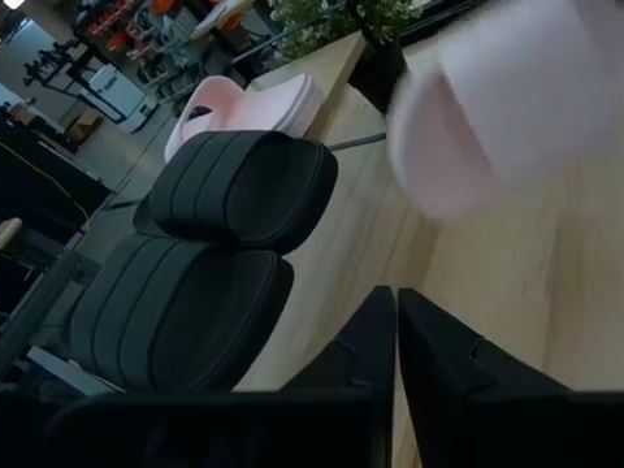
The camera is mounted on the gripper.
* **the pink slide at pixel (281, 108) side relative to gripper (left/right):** left
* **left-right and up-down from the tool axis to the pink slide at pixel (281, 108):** 7.7 centimetres to the left, then 3.7 centimetres up
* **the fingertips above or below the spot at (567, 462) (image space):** above
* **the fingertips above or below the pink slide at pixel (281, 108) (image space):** below
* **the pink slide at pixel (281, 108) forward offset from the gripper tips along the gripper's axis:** 28.0 centimetres
